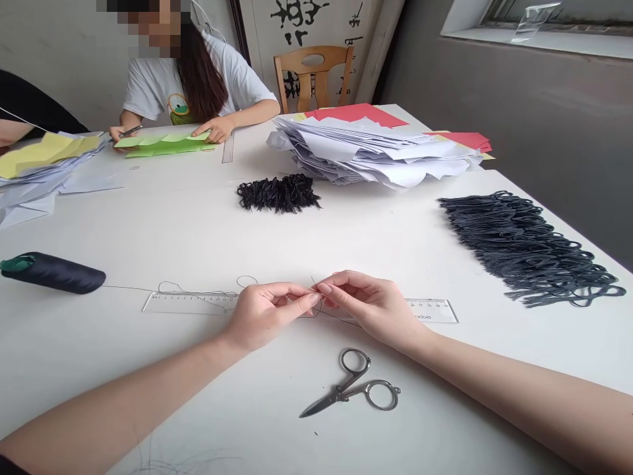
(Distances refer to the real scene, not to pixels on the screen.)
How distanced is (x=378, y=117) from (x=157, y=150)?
2.466 ft

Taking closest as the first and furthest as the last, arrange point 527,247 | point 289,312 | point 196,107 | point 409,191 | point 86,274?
point 289,312, point 86,274, point 527,247, point 409,191, point 196,107

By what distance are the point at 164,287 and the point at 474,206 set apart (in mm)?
546

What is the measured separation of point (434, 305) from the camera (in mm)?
300

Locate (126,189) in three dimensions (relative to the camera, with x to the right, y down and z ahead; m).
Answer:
(-0.507, -0.170, 0.473)

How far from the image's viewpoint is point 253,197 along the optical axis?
421 mm

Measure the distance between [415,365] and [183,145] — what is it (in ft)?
3.038

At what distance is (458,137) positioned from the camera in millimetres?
651

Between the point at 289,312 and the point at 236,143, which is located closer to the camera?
the point at 289,312

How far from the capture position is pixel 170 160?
1.937 feet

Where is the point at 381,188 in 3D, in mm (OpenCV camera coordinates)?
(127, -132, 459)

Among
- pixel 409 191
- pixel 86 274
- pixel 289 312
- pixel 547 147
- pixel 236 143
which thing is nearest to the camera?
pixel 289 312

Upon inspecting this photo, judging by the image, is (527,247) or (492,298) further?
(527,247)

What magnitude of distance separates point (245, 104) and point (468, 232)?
0.929 metres

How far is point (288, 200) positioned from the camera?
40.5 cm

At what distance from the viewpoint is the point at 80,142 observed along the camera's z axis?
62.4 centimetres

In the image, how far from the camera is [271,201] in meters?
0.413

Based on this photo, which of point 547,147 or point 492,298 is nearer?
point 492,298

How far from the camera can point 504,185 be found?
1.580 ft

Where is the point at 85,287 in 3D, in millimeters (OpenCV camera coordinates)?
(-362, 105, 266)

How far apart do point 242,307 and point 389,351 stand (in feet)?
0.584

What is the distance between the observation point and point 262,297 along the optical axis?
0.732ft

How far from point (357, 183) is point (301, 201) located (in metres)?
0.145
